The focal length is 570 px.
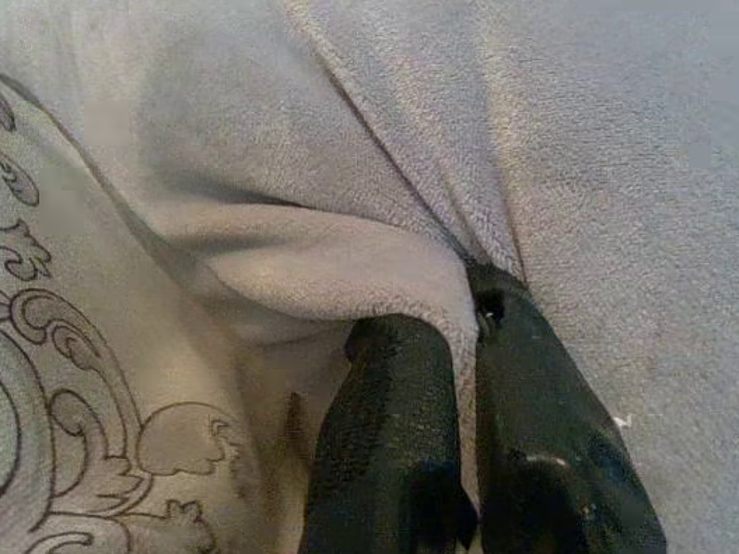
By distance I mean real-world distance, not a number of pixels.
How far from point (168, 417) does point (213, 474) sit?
0.018 meters

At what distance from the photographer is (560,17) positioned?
0.346 ft

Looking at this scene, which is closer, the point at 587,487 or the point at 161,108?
the point at 587,487

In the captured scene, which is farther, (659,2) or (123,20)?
(123,20)

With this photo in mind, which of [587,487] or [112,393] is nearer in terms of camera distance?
[587,487]

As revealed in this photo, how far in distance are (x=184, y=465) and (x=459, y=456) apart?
99mm

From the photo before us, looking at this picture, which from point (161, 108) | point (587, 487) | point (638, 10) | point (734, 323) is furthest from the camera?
point (161, 108)

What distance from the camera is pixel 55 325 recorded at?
14.0cm

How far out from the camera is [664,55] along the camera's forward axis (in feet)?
0.337

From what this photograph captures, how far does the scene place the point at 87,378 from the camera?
13.8cm

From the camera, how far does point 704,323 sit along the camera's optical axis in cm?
8.5

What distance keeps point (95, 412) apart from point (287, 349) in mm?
50

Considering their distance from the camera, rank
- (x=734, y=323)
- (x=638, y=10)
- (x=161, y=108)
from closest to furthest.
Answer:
(x=734, y=323) < (x=638, y=10) < (x=161, y=108)

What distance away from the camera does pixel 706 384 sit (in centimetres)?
8.1

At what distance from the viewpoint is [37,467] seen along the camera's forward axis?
116 mm

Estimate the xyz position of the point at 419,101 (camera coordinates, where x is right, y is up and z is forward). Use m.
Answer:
(0.009, 0.032, 0.105)

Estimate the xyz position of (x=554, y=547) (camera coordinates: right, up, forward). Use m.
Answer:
(0.020, -0.029, 0.062)

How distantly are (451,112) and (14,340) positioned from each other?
0.104 meters

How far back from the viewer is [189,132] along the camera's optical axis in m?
0.122

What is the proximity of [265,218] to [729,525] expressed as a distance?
0.087 meters

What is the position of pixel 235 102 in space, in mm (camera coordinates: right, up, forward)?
(-26, 34, 115)

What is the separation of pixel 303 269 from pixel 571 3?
7.2cm

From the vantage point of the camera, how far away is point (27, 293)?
13.9 centimetres
